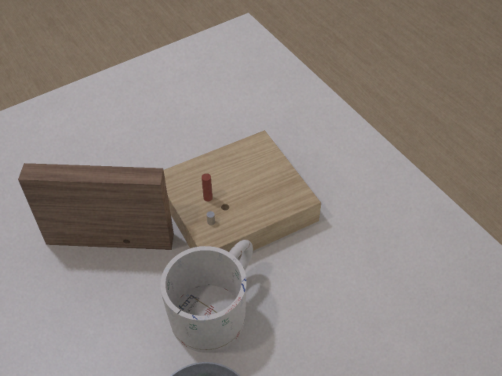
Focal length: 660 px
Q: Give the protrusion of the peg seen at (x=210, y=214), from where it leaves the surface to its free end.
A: 1.3cm
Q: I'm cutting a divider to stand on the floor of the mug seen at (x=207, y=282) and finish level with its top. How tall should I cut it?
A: 5.9cm
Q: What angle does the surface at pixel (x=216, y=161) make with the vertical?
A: 90°
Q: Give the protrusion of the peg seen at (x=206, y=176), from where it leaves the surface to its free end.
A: 3.4cm
